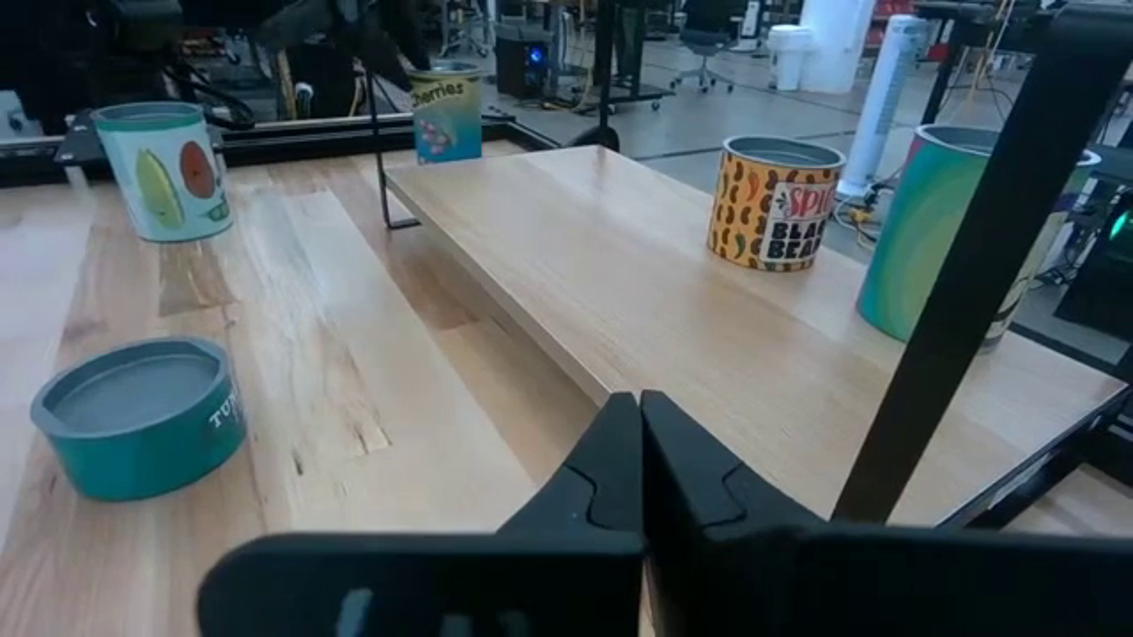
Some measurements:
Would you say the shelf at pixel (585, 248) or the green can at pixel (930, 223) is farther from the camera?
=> The shelf
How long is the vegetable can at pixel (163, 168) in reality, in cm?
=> 10.7 cm
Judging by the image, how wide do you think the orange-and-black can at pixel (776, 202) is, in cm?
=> 6.0 cm
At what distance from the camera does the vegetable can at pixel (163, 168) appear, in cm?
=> 39.5 cm
